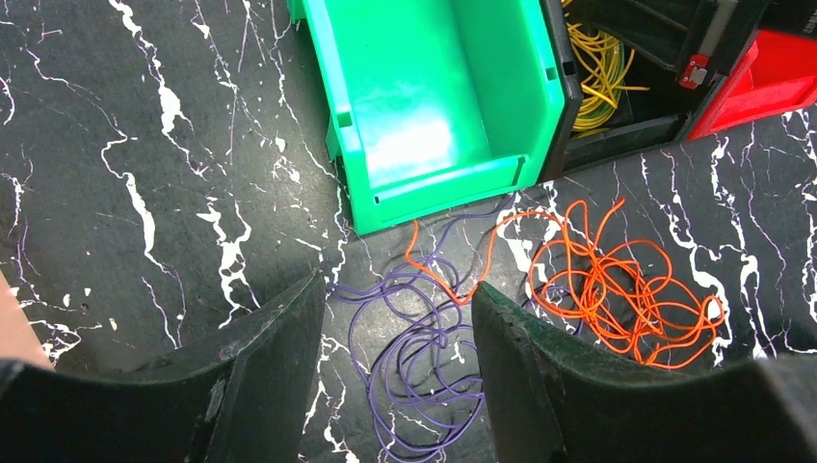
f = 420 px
<question>Pretend the robot grabs the green plastic bin at column 443, row 86 and brings it to the red plastic bin at column 770, row 87. Does the gripper carry it left or right in the frame?
A. left B. right</question>
<answer>B.</answer>
<question>Would the gripper's fingertips be short of the green plastic bin at column 443, row 86 after a 36 cm push forward?
A. Yes B. No</question>
<answer>B.</answer>
